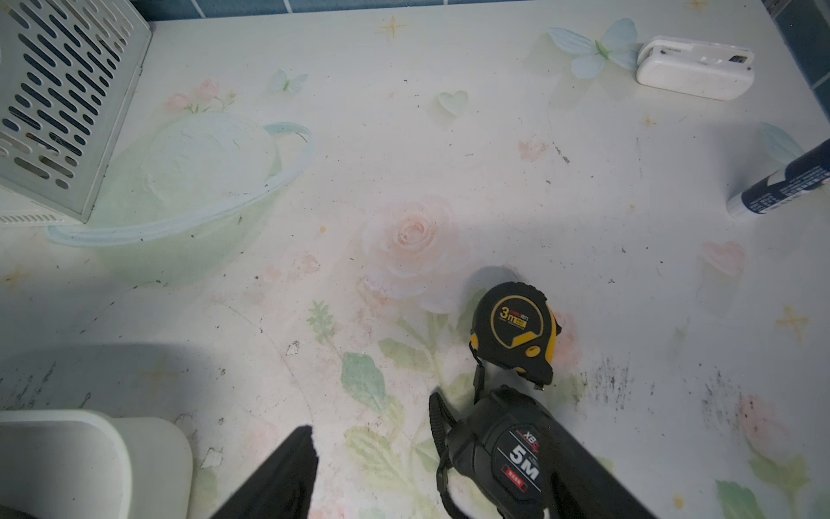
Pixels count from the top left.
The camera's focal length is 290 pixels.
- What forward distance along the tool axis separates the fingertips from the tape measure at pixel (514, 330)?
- 0.114 meters
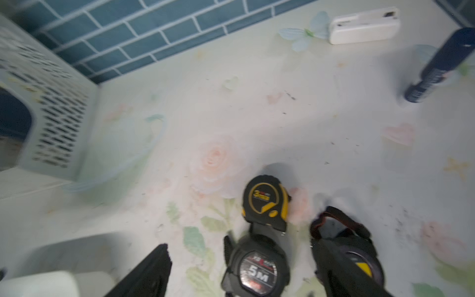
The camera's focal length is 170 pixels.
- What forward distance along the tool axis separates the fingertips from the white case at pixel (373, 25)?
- 0.288 meters
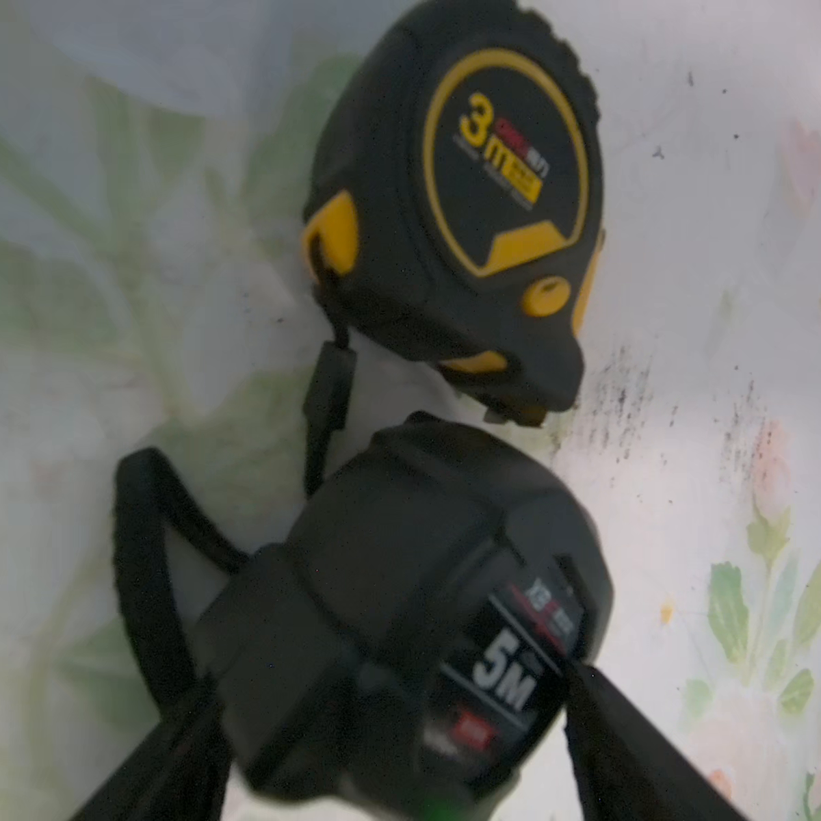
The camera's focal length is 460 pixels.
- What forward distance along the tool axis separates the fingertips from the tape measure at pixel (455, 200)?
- 0.025 meters
